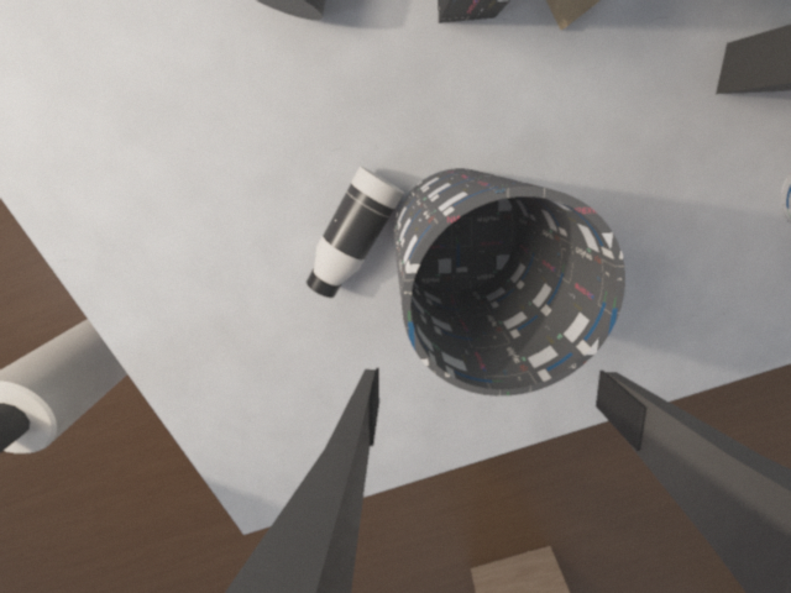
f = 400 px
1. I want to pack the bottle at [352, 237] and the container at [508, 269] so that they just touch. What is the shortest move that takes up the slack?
0.5 centimeters
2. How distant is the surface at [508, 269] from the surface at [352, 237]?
14.5 centimeters
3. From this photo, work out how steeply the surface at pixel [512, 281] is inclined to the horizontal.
90°
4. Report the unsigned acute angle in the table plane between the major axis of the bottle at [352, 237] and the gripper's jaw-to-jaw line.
59°
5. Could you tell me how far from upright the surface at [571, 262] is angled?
0°
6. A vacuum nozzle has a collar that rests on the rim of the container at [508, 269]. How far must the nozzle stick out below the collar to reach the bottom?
16.6 centimeters
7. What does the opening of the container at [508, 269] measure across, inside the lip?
11.0 centimeters
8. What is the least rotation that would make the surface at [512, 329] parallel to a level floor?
90°
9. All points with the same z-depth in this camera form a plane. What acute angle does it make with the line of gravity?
69°
